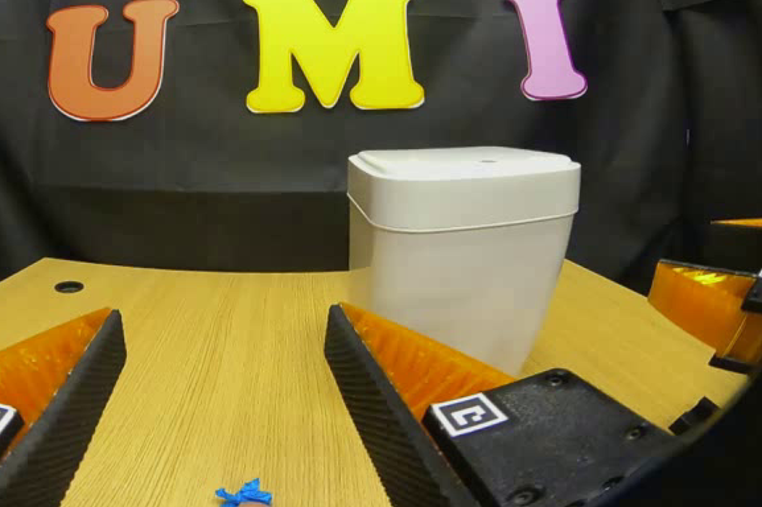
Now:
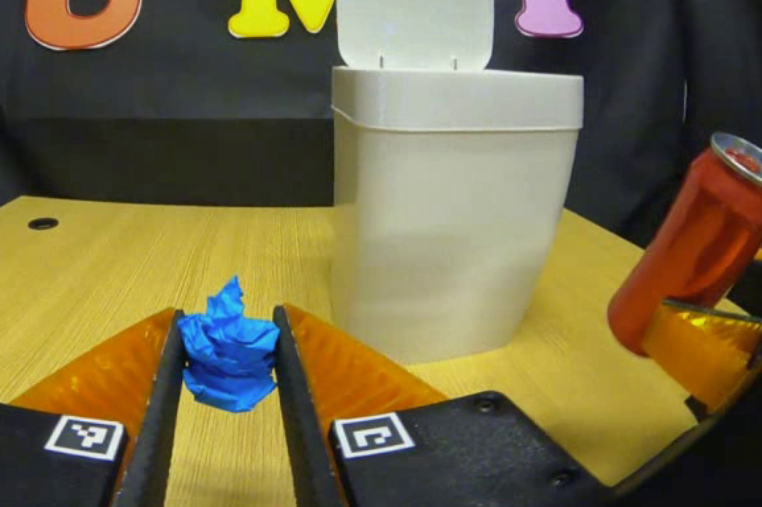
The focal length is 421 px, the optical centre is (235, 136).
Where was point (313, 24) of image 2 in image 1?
[328, 100]
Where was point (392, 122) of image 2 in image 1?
[405, 224]
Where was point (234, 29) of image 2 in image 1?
[252, 105]
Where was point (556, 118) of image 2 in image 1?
[554, 208]
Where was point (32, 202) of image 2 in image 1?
[57, 265]
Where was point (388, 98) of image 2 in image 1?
[401, 204]
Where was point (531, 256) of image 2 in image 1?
[530, 323]
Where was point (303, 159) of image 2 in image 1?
[319, 228]
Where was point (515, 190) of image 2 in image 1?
[515, 273]
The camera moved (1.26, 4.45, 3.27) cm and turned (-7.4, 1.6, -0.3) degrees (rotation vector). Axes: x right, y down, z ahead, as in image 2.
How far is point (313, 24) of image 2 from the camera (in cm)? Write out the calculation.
In image 1: (328, 100)
Lens distortion: too large to triangulate
Estimated depth ≈ 70.7 cm
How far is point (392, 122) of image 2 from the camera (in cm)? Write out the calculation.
In image 1: (405, 224)
Lens distortion: too large to triangulate
Estimated depth ≈ 25.5 cm
